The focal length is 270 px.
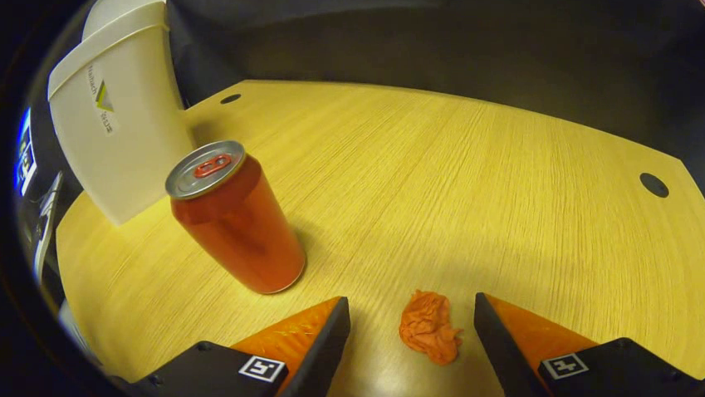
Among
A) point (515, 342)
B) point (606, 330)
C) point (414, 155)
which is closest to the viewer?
point (515, 342)

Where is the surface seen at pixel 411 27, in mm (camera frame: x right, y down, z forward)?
(74, -303, 327)

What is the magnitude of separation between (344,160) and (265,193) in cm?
16.3

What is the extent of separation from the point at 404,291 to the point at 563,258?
0.14 m

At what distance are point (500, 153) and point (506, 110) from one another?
0.15m

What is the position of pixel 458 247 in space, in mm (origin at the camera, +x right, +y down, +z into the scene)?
(84, 45, 197)

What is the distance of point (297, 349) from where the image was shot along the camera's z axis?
3.81 inches

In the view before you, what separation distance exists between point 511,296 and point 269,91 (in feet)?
1.99

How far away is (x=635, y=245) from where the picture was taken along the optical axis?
5.54 inches

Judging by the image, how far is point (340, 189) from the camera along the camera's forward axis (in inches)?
10.58

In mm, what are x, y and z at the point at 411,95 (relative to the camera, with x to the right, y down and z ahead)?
(97, -207, 426)

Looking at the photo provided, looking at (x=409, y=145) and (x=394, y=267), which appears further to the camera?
(x=409, y=145)

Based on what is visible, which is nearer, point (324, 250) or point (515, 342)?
point (515, 342)

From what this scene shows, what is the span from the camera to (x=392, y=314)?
16.7 cm

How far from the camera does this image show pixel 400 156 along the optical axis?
0.970ft

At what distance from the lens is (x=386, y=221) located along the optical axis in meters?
0.23

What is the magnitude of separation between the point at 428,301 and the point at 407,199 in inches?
4.58

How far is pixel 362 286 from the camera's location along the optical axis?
0.615 feet

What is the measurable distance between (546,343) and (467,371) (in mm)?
76

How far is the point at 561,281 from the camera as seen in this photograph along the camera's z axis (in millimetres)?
151

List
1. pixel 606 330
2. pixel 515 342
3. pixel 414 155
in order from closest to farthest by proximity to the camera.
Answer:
pixel 515 342 → pixel 606 330 → pixel 414 155

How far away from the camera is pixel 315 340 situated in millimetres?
105
